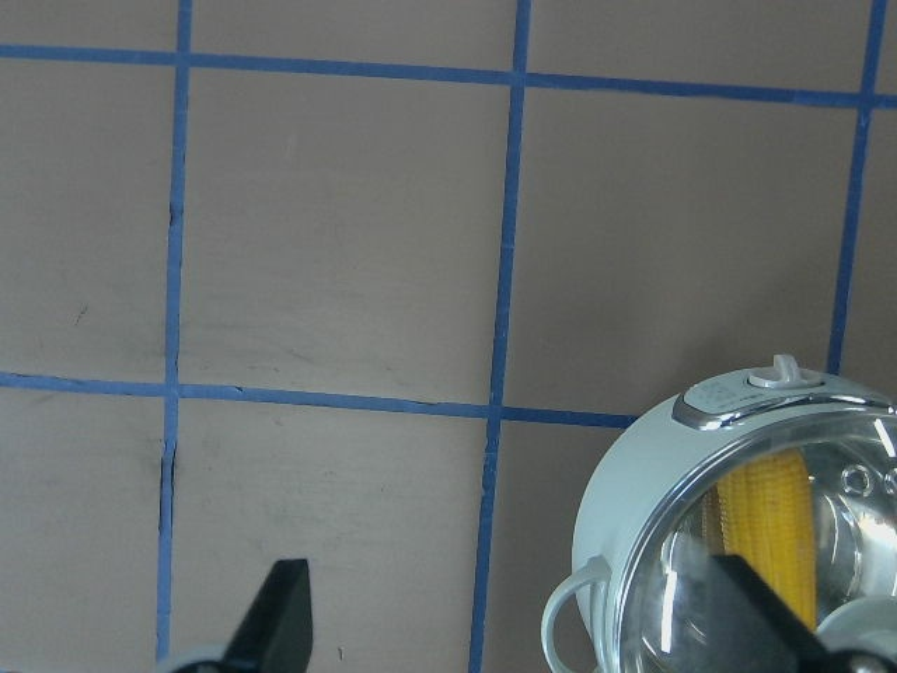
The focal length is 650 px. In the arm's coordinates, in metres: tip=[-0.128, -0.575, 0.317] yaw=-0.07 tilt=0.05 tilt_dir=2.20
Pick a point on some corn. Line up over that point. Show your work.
Corn: pixel (764, 497)
Going straight down, the gripper lands at: (484, 390)
Error right in the picture ≈ 0.162 m
Error up in the picture ≈ -0.051 m
Picture right, in the arm's axes = (cos(yaw), sin(yaw)) = (cos(-0.07), sin(-0.07)) = (0.998, -0.070)
Picture up, in the arm's axes = (-sin(yaw), cos(yaw)) = (0.070, 0.998)
Move = error right * picture right + error up * picture up = 0.162 * (0.998, -0.070) + (-0.051) * (0.070, 0.998) = (0.158, -0.062) m
New position = tip + move = (-0.128, -0.575) + (0.158, -0.062) = (0.030, -0.637) m
Distance to move = sqrt(0.158^2 + (-0.062)^2) = 0.170 m
Lined up before moving (within 0.02 m)? 0.170 >= 0.02, so no
